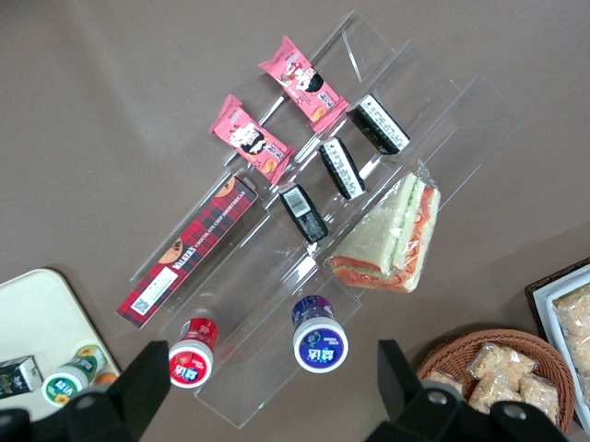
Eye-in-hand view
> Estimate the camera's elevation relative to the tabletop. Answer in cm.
It's 55.6 centimeters up.
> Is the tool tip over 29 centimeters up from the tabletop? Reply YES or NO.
YES
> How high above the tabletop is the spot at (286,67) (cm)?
It's 6.8 centimeters up.
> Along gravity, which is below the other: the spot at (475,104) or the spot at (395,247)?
It's the spot at (475,104).
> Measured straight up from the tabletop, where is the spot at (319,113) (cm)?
It's 6.5 centimeters up.
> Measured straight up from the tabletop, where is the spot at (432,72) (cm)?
It's 0.0 centimeters up.
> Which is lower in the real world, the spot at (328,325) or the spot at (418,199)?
The spot at (418,199) is lower.
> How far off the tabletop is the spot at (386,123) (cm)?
It's 14.3 centimeters up.
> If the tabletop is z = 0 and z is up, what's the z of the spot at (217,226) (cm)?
It's 10.9 centimeters up.
